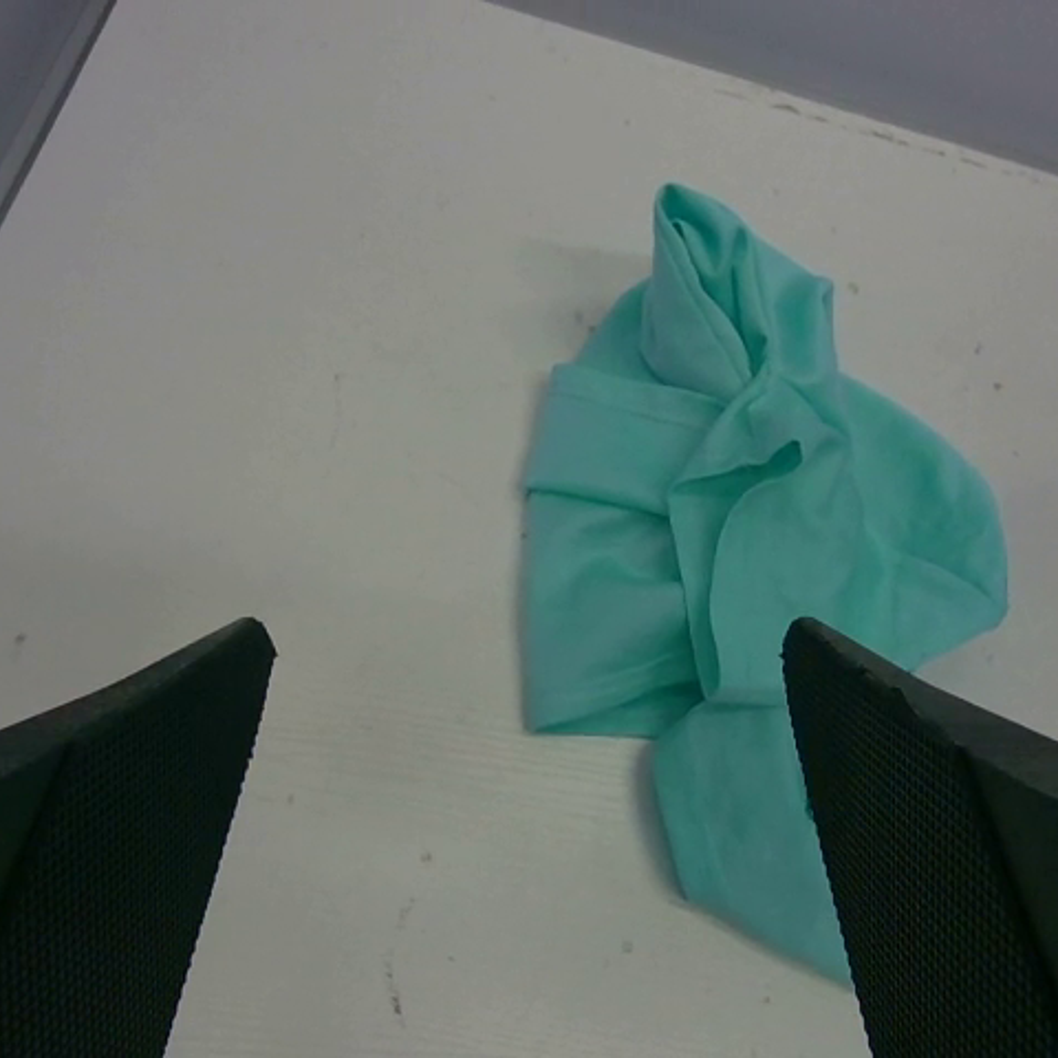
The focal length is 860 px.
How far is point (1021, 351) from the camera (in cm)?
55.5
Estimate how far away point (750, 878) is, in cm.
36.3
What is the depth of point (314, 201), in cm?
47.5
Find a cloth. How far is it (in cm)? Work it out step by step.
Position in the image: (728, 490)
Endpoints: (527, 483), (932, 656)
Apparent size = sqrt((932 - 527)**2 + (656 - 483)**2) = 440 px
True size ~ 20.3 cm
Distance from the camera = focal length * true size / apparent size = 860 * 20.3 / 440 = 39.7 cm
